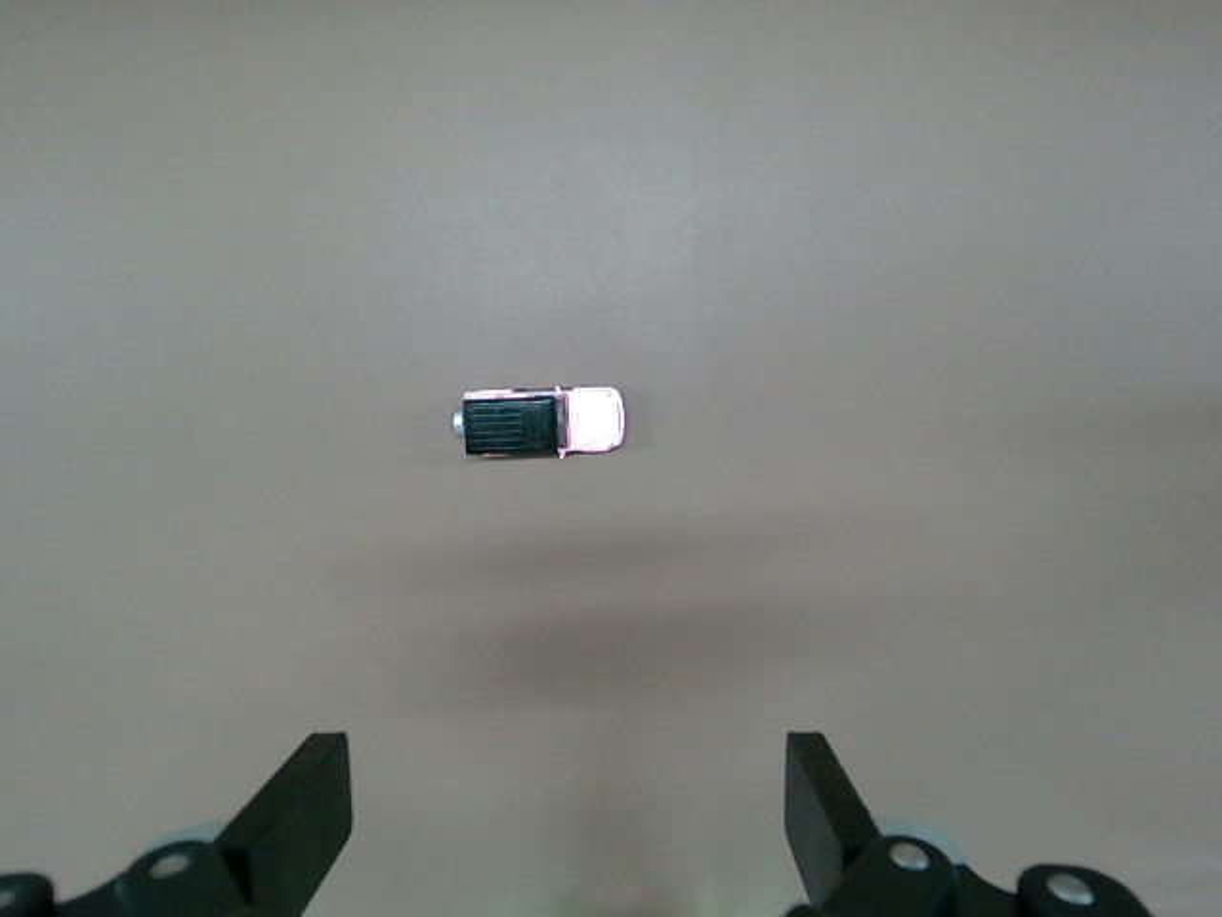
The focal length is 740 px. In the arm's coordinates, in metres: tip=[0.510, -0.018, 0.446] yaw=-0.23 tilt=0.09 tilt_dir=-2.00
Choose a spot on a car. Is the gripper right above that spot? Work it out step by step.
Car: pixel (503, 421)
Spot straight below the gripper: (614, 447)
Error right in the picture ~ -0.084 m
Error up in the picture ~ 0.026 m
Picture right, in the arm's axes = (cos(yaw), sin(yaw)) = (cos(-0.23), sin(-0.23)) = (0.974, -0.228)
Picture up, in the arm's axes = (-sin(yaw), cos(yaw)) = (0.228, 0.974)
Move = error right * picture right + error up * picture up = -0.084 * (0.974, -0.228) + 0.026 * (0.228, 0.974) = (-0.076, 0.044) m
New position = tip + move = (0.510, -0.018) + (-0.076, 0.044) = (0.434, 0.026) m
Distance to move = sqrt((-0.076)**2 + 0.044**2) = 0.088 m
Lined up (within 0.02 m)? 0.088 >= 0.02, so no
